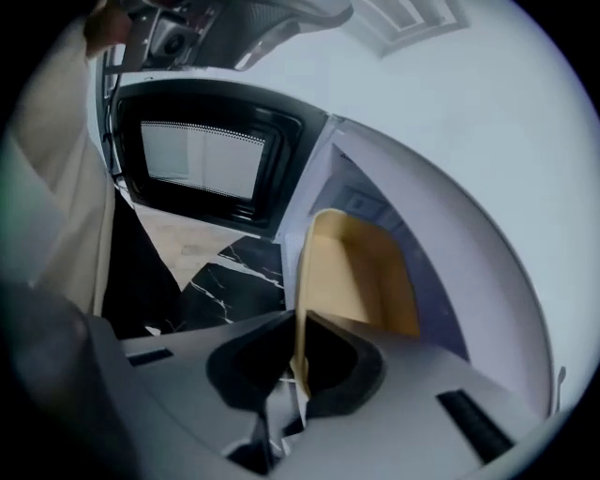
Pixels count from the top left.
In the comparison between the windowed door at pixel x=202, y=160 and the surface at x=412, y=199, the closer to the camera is the surface at x=412, y=199.
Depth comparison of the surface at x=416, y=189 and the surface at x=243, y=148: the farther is the surface at x=243, y=148.
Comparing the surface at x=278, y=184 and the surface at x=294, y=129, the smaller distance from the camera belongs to the surface at x=294, y=129.
